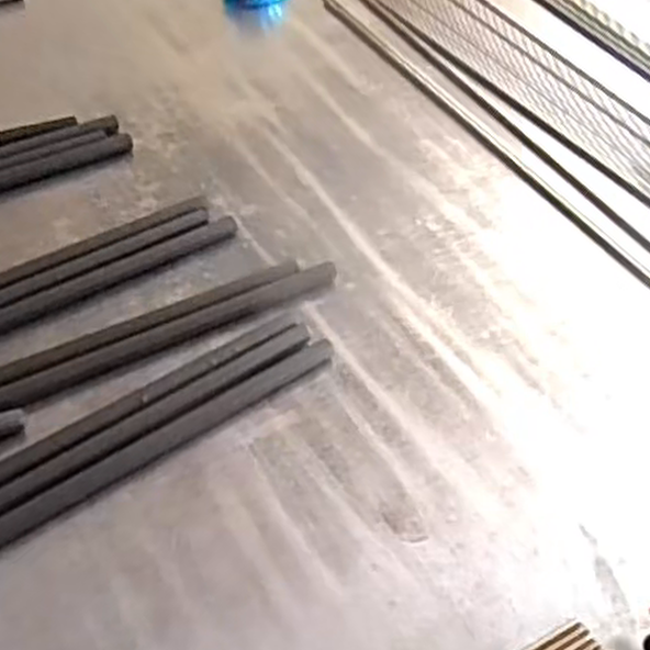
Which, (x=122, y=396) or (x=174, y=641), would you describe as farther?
(x=122, y=396)

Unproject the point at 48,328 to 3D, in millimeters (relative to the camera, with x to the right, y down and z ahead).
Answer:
(-232, 3, 716)

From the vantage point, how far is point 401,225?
0.849 m

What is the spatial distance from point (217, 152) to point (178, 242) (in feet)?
0.477

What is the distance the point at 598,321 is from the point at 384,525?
0.300 m

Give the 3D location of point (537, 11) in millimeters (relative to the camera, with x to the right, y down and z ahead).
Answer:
(276, -407, 1137)

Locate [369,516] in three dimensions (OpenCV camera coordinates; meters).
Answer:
(0.033, 0.141, 0.635)

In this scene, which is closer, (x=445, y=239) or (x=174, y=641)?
(x=174, y=641)

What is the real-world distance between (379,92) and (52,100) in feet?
1.204

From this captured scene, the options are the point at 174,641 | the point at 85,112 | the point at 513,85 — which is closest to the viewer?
the point at 174,641

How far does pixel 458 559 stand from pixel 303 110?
1.799ft

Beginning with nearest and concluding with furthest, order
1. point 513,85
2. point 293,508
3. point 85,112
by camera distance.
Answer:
point 293,508 → point 85,112 → point 513,85

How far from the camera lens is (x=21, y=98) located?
94.8cm

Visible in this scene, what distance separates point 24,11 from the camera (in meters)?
1.050

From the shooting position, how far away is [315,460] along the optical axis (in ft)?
2.175

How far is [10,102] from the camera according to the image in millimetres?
941

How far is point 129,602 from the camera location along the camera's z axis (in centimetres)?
57.3

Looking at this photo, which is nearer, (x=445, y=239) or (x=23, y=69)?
(x=445, y=239)

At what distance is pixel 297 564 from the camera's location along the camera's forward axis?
0.605 m

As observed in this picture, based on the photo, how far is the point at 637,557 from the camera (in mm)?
637

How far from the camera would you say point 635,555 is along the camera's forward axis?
0.638 meters

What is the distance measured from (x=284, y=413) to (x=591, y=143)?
0.513m

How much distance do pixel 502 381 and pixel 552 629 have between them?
21.5cm
